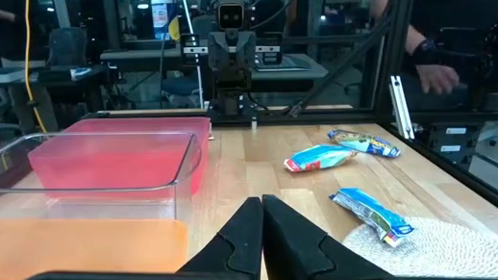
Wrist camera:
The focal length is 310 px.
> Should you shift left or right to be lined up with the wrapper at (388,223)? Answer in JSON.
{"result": "right"}
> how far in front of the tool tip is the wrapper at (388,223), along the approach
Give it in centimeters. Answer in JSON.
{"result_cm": 19.5}
